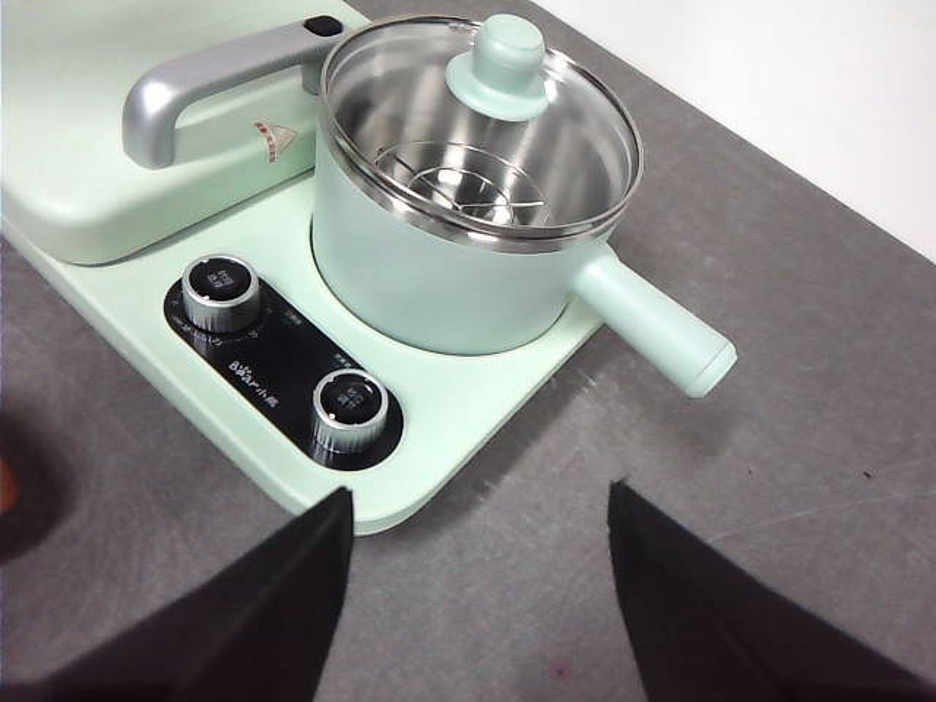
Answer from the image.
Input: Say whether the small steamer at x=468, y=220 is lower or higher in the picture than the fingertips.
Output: higher
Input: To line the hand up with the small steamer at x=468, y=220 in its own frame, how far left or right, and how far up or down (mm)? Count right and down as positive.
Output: [-5, -24]
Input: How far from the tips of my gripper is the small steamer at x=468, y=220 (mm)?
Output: 168
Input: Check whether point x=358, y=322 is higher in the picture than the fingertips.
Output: yes
